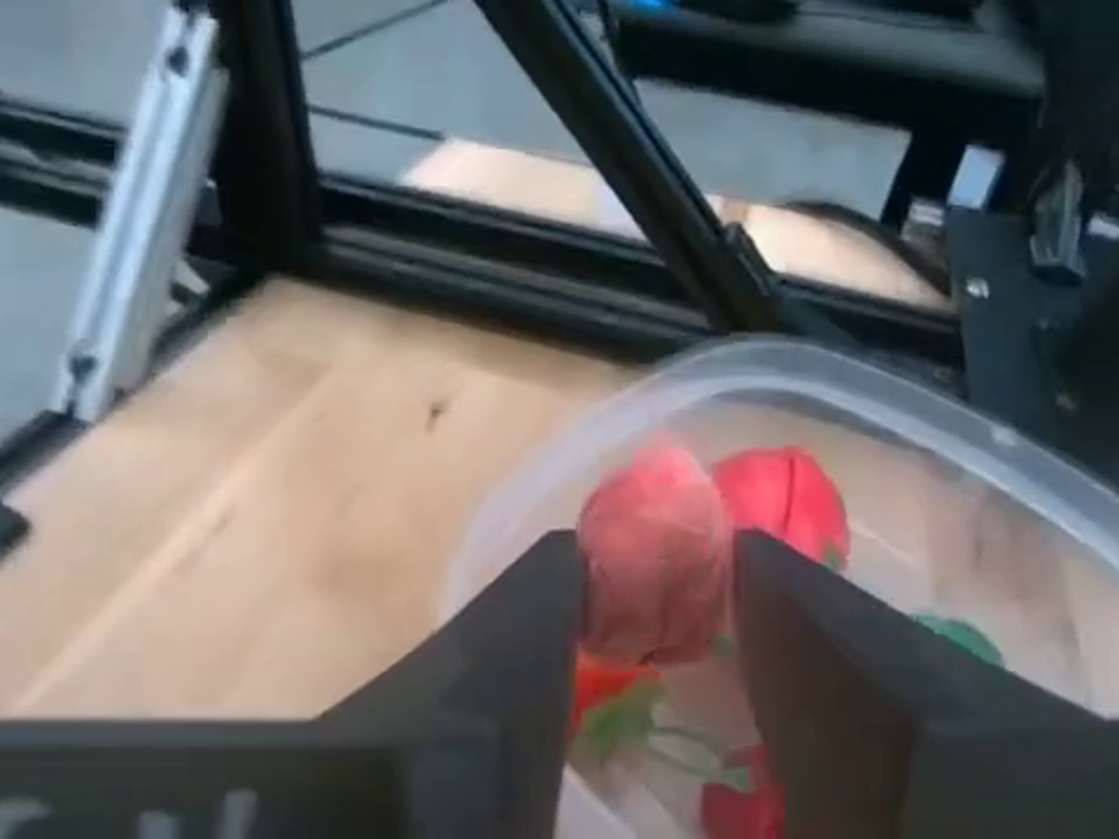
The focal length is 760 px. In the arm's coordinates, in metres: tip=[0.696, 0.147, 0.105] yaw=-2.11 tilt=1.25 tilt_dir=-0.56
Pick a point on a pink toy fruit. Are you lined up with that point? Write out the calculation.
Pink toy fruit: at (656, 534)
Where the gripper would land if lowered straight down: (665, 553)
Gap right in the picture ≈ -0.003 m
Gap up in the picture ≈ -0.003 m
Picture right, in the arm's axes = (cos(yaw), sin(yaw)) = (cos(-2.11), sin(-2.11)) = (-0.513, -0.858)
Picture up, in the arm's axes = (-sin(yaw), cos(yaw)) = (0.858, -0.513)
Move = gap right × picture right + gap up × picture up = -0.003 × (-0.513, -0.858) + (-0.003) × (0.858, -0.513) = (-0.001, 0.004) m
Target = tip + move = (0.696, 0.147) + (-0.001, 0.004) = (0.695, 0.151) m
Distance to move = √((-0.001)² + 0.004²) = 0.004 m
Lined up (within 0.02 m)? 0.004 < 0.02, so yes
